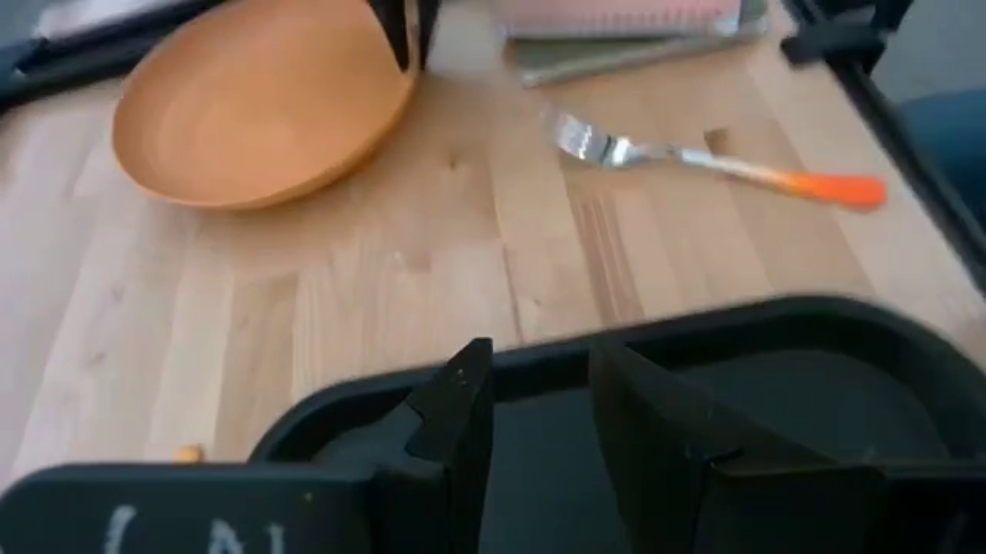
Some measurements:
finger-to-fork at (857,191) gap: 10.5 inches
